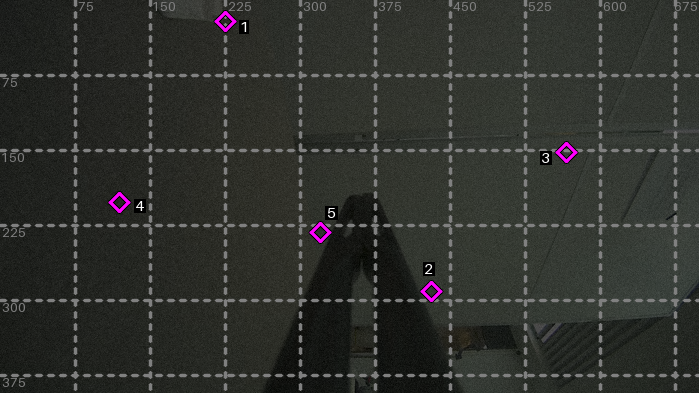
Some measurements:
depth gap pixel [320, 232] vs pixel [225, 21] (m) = 0.787
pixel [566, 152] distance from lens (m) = 0.819
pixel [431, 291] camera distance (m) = 1.220
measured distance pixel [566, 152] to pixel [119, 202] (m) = 1.060
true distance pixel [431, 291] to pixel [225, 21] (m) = 1.257
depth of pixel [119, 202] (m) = 0.160
